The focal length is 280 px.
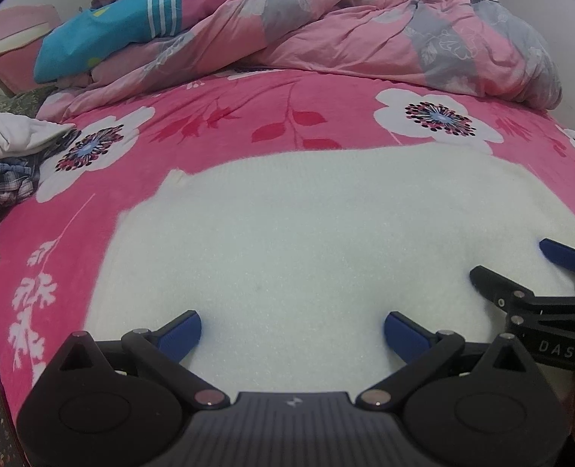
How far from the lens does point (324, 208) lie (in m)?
0.197

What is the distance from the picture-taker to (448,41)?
1.438 ft

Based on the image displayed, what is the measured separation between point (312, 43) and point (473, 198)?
51.0cm

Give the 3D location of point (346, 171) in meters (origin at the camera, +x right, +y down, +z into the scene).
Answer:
(0.050, -0.053, 0.233)

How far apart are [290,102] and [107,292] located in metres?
0.381

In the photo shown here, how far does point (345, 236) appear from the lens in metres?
0.177

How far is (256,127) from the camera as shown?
0.361 metres

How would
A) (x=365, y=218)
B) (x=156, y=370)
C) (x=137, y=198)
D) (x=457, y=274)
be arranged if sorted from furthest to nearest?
(x=137, y=198) → (x=365, y=218) → (x=457, y=274) → (x=156, y=370)

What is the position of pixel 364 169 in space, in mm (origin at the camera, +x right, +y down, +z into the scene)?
(66, -56, 236)

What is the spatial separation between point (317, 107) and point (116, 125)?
35.2 cm

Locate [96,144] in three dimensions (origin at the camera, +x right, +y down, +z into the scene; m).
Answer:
(-0.319, -0.154, 0.375)

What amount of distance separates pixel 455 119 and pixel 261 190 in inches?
15.68

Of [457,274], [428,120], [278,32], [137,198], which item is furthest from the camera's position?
[278,32]

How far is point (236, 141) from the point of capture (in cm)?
33.8

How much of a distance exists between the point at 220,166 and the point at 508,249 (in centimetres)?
25.4

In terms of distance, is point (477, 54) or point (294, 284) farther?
point (477, 54)

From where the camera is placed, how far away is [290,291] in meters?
0.152

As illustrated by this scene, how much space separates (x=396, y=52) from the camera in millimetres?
468

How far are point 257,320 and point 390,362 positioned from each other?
0.072 m

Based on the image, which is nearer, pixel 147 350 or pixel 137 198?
pixel 147 350

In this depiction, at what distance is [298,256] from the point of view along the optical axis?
169mm

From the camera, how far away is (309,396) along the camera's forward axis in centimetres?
5.9

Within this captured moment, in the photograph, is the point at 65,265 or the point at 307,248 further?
the point at 65,265
